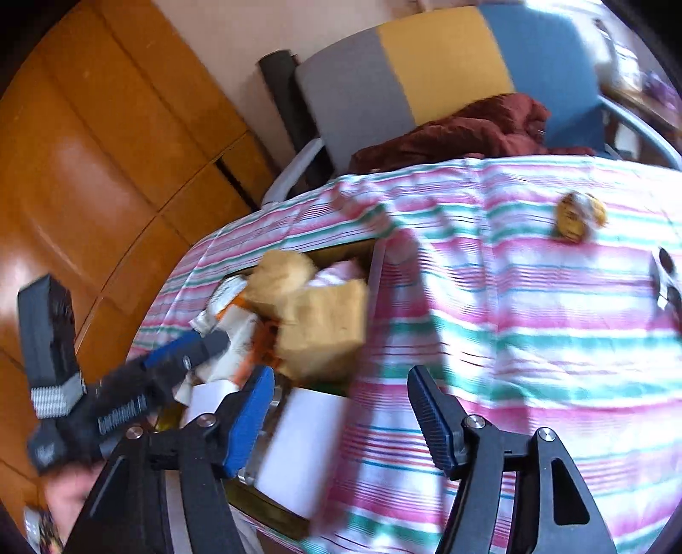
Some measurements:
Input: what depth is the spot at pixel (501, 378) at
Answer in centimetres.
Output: About 17.2 centimetres.
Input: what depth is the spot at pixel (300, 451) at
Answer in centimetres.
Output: About 16.9 centimetres.
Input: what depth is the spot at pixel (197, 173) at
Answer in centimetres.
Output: About 94.2 centimetres.
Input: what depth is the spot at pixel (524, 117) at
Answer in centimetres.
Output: About 42.0 centimetres.
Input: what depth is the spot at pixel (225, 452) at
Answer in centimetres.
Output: About 6.6 centimetres.
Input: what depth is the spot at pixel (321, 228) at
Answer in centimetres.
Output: About 42.1 centimetres.
